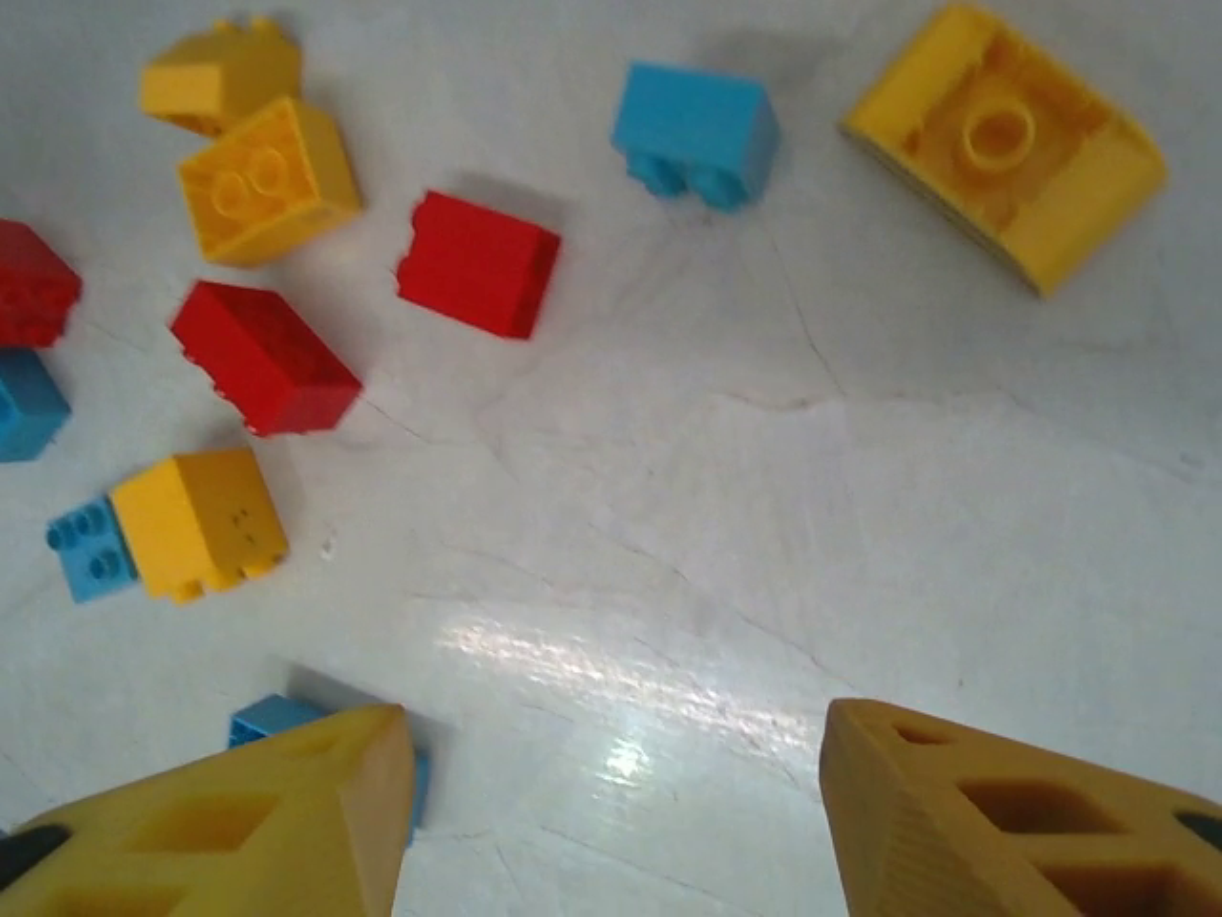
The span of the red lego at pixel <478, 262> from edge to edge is 4.0 cm.
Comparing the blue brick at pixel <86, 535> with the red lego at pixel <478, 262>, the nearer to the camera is the red lego.
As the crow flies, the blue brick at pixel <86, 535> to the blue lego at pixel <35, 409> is 5.9 cm.
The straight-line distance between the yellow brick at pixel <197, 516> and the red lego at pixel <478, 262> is 11.7 cm.
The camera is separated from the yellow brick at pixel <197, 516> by 22.9 cm.
